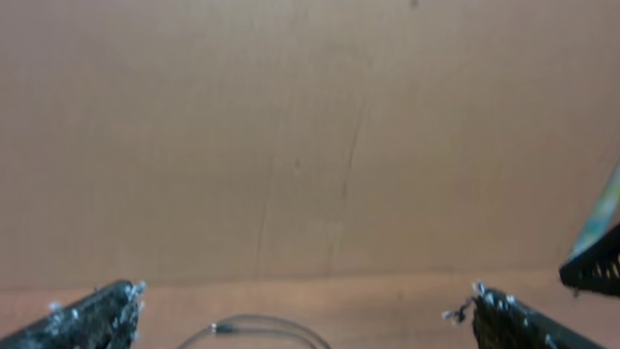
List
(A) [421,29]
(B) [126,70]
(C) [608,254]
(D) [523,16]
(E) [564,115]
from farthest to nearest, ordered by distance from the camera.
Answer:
(E) [564,115], (D) [523,16], (A) [421,29], (B) [126,70], (C) [608,254]

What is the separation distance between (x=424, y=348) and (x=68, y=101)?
65.0 centimetres

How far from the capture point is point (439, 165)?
68.8 centimetres

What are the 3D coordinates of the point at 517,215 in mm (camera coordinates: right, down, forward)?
(484, 96, 800)

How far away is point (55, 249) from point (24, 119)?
8.11 inches

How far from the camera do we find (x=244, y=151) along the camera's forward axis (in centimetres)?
57.2

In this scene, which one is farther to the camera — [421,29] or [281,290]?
[281,290]

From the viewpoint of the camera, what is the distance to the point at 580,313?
713mm

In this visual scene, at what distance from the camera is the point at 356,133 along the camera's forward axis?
0.615m

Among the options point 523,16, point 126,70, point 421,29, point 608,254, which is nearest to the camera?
point 608,254

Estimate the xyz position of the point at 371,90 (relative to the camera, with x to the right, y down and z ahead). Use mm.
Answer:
(105, -143, 594)

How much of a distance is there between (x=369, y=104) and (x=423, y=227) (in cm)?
30.0

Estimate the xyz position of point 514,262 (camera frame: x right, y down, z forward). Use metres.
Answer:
(0.512, 0.220, 0.857)

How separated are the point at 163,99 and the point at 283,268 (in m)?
0.371

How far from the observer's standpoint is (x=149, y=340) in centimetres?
48.8

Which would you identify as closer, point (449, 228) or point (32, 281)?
point (32, 281)

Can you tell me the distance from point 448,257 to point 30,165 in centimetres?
79.7

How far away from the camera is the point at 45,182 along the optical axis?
506 millimetres

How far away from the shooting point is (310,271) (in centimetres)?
69.0

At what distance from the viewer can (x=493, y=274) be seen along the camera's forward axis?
2.631 feet

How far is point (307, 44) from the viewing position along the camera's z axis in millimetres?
538

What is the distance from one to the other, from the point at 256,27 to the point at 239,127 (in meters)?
0.152

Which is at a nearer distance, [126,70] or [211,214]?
[126,70]
